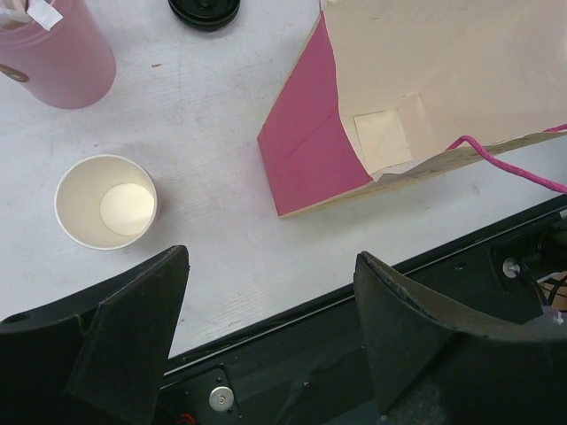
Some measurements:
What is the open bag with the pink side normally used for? Carrying things, such as shopping or gifts
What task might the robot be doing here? It may be packing items from the table into the open bag, though it isn't holding anything that can be seen.
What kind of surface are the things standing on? A white tabletop
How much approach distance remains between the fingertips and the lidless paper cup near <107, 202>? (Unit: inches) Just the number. 6.9
